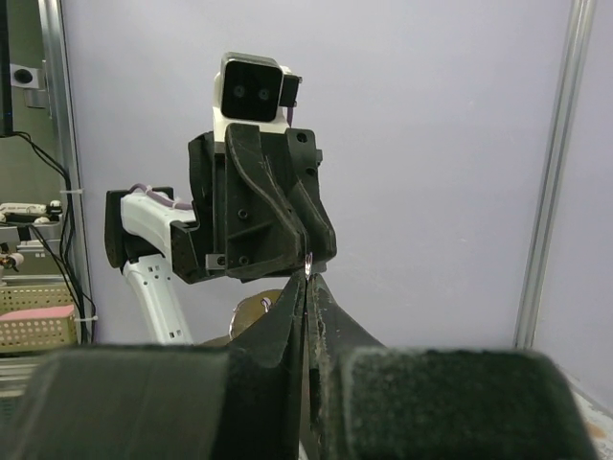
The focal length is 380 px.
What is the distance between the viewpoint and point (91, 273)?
2.488ft

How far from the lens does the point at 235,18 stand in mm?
695

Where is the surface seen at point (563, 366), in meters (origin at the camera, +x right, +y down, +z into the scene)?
(0.574, 0.299, 0.838)

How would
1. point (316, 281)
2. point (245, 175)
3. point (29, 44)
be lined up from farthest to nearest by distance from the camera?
point (29, 44), point (245, 175), point (316, 281)

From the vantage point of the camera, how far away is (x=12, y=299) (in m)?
1.03

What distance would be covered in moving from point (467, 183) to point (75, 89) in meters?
0.82

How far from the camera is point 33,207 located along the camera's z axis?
1.64 m

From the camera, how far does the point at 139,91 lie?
0.70m

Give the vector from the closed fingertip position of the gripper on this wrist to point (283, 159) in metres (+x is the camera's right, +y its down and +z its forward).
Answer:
(-0.017, -0.070, 0.107)

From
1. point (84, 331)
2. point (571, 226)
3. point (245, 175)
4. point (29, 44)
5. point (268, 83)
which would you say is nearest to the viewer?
point (245, 175)

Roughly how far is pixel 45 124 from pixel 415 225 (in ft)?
2.51

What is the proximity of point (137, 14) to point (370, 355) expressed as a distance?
0.82m

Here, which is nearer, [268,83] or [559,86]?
[268,83]

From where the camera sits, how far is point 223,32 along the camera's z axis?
697 mm

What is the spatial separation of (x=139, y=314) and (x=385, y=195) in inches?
23.11

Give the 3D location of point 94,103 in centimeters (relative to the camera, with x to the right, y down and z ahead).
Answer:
(-40.3, -24.4, 69.4)

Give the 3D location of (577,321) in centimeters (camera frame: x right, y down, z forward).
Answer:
(57.8, 18.9, 80.2)

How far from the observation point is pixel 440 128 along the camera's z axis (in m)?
0.80

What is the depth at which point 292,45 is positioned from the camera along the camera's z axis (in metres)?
0.72

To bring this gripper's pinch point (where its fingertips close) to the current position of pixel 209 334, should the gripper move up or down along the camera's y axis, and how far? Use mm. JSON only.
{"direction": "down", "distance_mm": 206}

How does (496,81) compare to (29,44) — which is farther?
(496,81)

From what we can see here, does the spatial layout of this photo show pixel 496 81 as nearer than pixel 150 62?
No

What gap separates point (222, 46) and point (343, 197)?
0.38m

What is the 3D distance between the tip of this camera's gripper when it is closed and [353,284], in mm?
720

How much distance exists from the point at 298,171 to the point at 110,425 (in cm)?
21.7

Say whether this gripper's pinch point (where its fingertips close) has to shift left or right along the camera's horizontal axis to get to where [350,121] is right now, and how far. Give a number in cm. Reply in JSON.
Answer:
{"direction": "right", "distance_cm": 8.3}

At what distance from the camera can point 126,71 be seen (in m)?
0.69
